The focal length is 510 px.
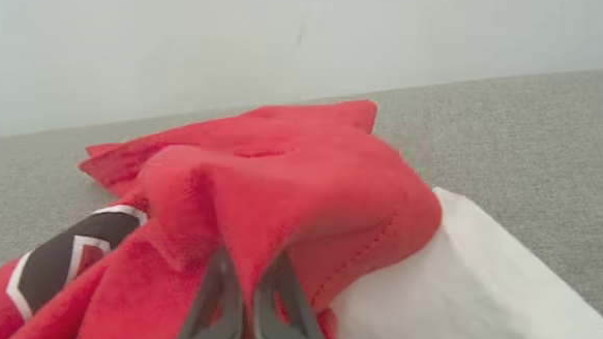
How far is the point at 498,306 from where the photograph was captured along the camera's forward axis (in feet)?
0.43

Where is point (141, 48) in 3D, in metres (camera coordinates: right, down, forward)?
(-0.166, -0.125, 0.543)

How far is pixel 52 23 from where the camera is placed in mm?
542

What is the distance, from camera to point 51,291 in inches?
5.51

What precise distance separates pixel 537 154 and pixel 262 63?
1.086ft

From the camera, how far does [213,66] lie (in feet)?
1.78

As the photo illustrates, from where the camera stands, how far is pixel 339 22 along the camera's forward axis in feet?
1.65

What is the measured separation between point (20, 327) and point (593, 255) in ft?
0.64

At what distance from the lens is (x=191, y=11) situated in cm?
51.7

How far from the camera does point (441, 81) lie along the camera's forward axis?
514 mm

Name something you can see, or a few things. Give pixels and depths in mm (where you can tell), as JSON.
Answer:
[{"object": "white sleeve", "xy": [493, 334], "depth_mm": 130}, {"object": "garment", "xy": [288, 177]}]

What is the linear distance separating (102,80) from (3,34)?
116 millimetres

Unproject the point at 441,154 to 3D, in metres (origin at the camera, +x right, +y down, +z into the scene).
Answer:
(0.073, -0.007, 0.272)

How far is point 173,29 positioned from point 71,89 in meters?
0.15

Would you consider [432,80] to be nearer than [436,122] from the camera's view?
No

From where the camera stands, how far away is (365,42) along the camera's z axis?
20.03 inches
